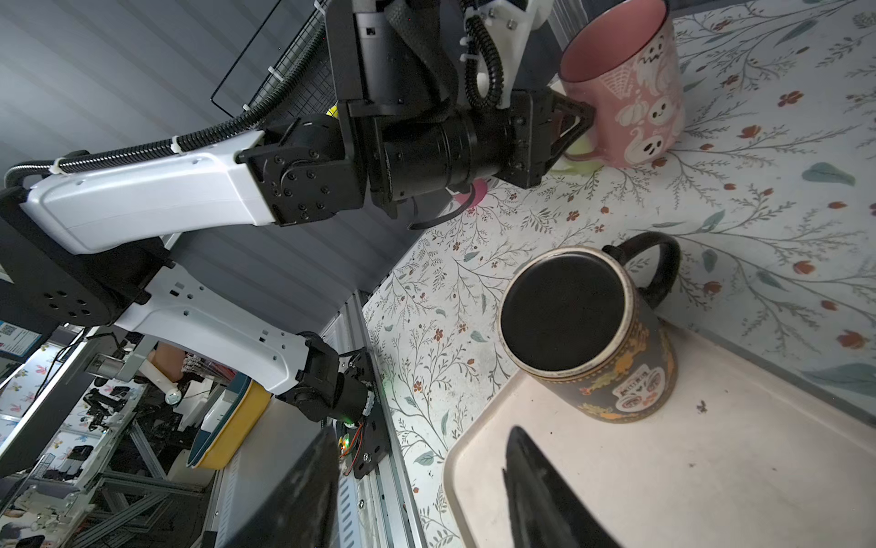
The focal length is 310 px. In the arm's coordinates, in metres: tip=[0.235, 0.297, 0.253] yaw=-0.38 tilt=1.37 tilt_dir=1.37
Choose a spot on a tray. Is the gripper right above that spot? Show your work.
Tray: at (746, 466)
Spot straight below the gripper: (640, 546)
Gap right in the image ≈ 0.082 m
Gap up in the image ≈ 0.029 m
Image right, in the arm's axes = (cos(yaw), sin(yaw)) = (cos(-0.38), sin(-0.38)) = (0.929, -0.371)
Image up, in the arm's axes = (-sin(yaw), cos(yaw)) = (0.371, 0.929)
Move = gap right * image right + gap up * image up = 0.082 * (0.929, -0.371) + 0.029 * (0.371, 0.929) = (0.087, -0.003) m
Goal = tip + move = (0.235, 0.297) + (0.087, -0.003) = (0.322, 0.294) m
Distance to move = sqrt(0.087^2 + (-0.003)^2) = 0.087 m
Lined up (within 0.02 m)? 0.087 >= 0.02, so no
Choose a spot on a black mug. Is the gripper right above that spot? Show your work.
Black mug: at (582, 334)
Spot straight below the gripper: (640, 546)
Gap right in the image ≈ 0.038 m (as if seen from straight overhead; perspective puts the point's pixel left of the landing spot)
Gap up in the image ≈ 0.089 m
Image right, in the arm's axes = (cos(yaw), sin(yaw)) = (cos(-0.38), sin(-0.38)) = (0.929, -0.371)
Image up, in the arm's axes = (-sin(yaw), cos(yaw)) = (0.371, 0.929)
Move = gap right * image right + gap up * image up = 0.038 * (0.929, -0.371) + 0.089 * (0.371, 0.929) = (0.068, 0.069) m
Goal = tip + move = (0.235, 0.297) + (0.068, 0.069) = (0.303, 0.366) m
Distance to move = sqrt(0.068^2 + 0.069^2) = 0.097 m
Lined up (within 0.02 m)? 0.097 >= 0.02, so no
